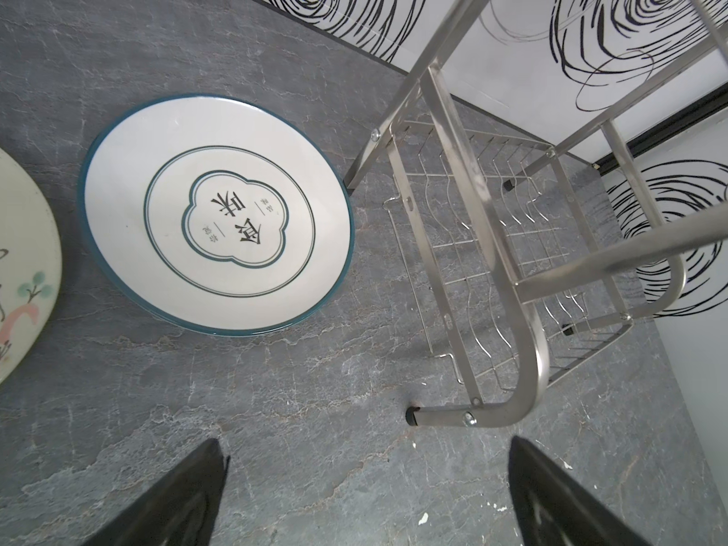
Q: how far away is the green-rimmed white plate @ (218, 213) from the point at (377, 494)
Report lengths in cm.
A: Around 25.4 centimetres, point to point.
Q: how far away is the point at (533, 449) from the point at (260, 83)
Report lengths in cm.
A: Around 37.3 centimetres, point to point.
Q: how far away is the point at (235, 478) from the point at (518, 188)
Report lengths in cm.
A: Around 53.9 centimetres, point to point.
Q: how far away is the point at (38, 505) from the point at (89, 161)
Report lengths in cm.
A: Around 19.2 centimetres, point to point.
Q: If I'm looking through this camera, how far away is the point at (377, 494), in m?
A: It's roughly 0.249 metres from the lens.
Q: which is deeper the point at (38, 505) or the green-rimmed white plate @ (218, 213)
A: the green-rimmed white plate @ (218, 213)
